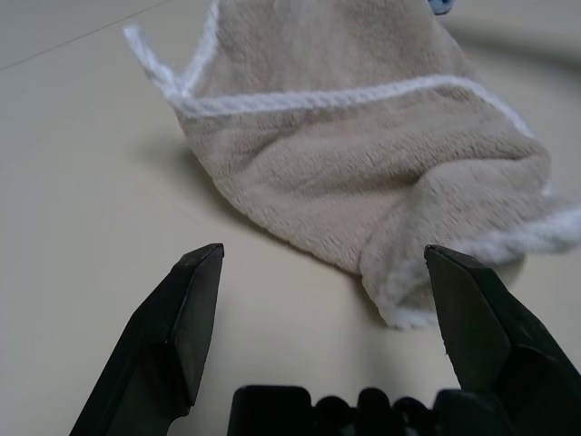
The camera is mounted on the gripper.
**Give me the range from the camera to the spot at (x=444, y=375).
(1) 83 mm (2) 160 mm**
(2)

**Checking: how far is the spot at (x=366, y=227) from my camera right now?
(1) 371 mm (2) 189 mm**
(2)

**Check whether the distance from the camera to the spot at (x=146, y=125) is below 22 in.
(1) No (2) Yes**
(2)

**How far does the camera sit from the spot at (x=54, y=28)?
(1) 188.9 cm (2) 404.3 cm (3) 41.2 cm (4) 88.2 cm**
(3)

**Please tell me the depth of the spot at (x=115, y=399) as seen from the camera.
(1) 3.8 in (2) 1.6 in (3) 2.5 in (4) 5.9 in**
(3)

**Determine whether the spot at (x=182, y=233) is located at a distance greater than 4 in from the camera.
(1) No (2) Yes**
(2)

